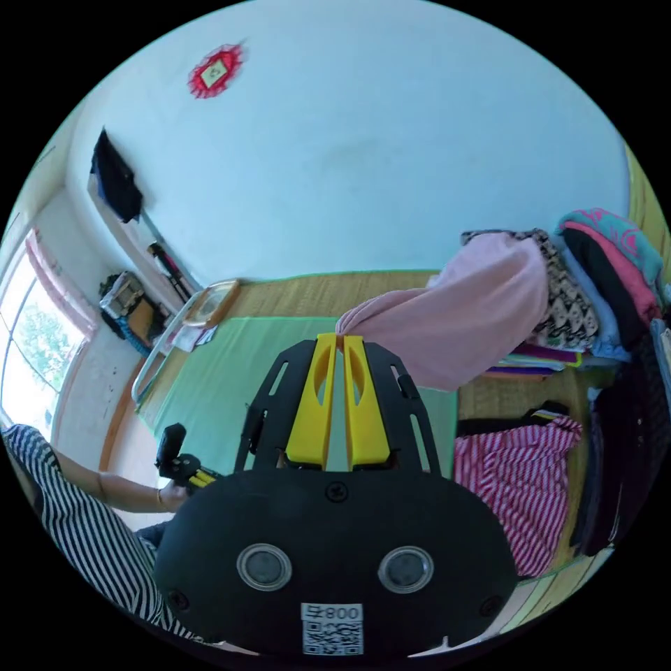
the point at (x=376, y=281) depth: 0.868 m
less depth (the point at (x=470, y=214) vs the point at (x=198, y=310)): the point at (x=470, y=214)
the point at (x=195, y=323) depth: 1.071 m
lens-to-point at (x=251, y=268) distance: 1.127 m
